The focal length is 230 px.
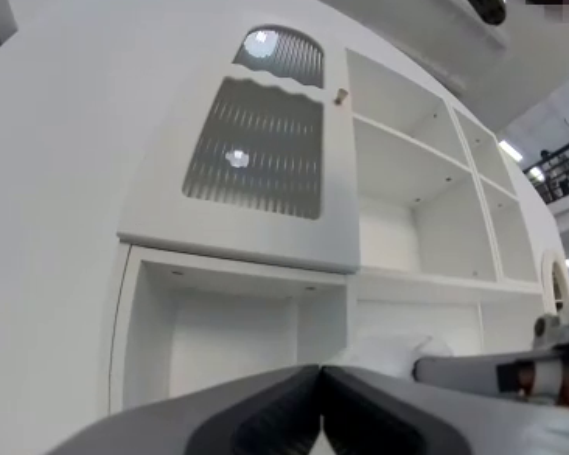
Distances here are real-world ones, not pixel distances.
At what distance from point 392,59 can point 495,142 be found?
0.896m

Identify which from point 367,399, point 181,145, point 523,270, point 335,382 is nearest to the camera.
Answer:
point 367,399

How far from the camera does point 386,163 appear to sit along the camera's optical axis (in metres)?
0.545

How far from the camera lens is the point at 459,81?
151.51 inches

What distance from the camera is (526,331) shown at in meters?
0.461

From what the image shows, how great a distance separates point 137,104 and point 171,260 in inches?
22.85

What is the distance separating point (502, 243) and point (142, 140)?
1125 millimetres

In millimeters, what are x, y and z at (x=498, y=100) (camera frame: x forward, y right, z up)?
(3523, 4415, 2881)

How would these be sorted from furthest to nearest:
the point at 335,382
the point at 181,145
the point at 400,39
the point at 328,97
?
1. the point at 400,39
2. the point at 328,97
3. the point at 181,145
4. the point at 335,382

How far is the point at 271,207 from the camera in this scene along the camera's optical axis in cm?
29.9

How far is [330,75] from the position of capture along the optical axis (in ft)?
1.479

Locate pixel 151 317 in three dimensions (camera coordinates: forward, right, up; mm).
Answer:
(292, -186, -120)

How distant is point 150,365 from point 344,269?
30.9 cm

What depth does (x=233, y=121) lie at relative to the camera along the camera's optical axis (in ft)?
1.119

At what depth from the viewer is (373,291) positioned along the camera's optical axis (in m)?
0.427

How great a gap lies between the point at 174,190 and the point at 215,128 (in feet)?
0.383

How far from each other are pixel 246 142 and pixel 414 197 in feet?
1.829

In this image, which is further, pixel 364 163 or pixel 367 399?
pixel 364 163

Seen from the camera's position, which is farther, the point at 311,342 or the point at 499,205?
the point at 499,205

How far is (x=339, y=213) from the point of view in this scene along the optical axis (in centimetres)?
31.8

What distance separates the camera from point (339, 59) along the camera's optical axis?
492mm

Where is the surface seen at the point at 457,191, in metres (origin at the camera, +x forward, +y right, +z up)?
(0.551, 0.478, 0.110)

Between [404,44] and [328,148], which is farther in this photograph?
[404,44]
